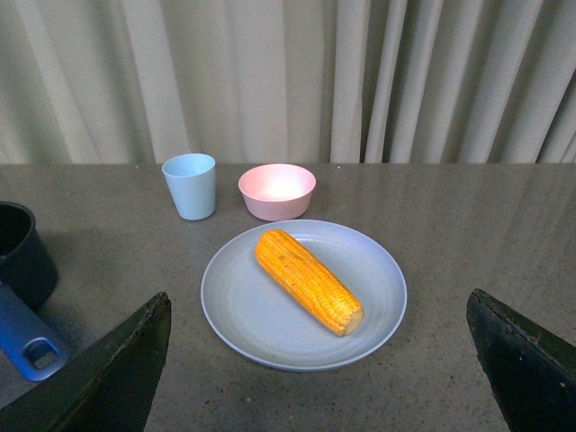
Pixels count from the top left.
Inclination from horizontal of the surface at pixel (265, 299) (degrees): 2°
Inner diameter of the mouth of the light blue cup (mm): 70 millimetres
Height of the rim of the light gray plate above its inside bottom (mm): 24 millimetres
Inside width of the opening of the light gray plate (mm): 213 millimetres
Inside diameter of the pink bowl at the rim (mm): 109 millimetres
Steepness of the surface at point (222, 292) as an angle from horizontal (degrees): 33°
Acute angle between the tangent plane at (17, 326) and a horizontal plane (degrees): 6°
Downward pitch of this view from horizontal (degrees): 33°
